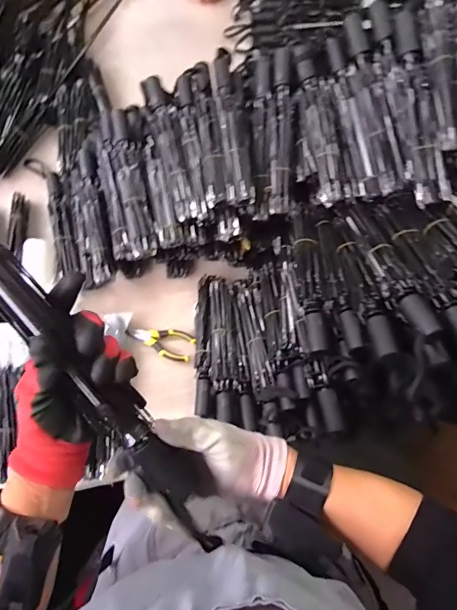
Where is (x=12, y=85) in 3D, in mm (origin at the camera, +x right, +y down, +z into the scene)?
(-487, -494, 890)

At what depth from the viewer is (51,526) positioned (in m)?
0.32

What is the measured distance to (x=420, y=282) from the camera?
53.4 centimetres

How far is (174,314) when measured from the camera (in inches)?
32.91

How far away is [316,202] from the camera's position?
707 millimetres

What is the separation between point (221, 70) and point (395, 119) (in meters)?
0.32

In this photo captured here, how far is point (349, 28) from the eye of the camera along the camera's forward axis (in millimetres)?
613

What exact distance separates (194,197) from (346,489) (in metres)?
0.51

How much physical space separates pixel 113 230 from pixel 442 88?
1.869ft

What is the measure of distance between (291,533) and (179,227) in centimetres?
51.5

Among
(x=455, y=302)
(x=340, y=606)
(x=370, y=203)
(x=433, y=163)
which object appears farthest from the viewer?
(x=370, y=203)

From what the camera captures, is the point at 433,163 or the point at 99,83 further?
the point at 99,83

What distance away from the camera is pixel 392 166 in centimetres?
60.4

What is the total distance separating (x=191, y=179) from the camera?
699mm

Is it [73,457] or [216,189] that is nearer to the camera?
[73,457]

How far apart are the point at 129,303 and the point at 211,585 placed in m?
0.63

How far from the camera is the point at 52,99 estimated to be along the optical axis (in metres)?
0.91

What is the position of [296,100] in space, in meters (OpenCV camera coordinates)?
(0.115, -0.345, 0.666)

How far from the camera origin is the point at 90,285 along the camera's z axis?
0.81 m

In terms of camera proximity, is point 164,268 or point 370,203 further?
point 164,268

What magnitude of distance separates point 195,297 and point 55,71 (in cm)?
64.8

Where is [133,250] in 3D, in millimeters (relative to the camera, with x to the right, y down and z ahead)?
(-170, -97, 704)

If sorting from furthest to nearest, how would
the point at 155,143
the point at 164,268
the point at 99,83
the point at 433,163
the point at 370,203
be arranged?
the point at 99,83
the point at 164,268
the point at 155,143
the point at 370,203
the point at 433,163
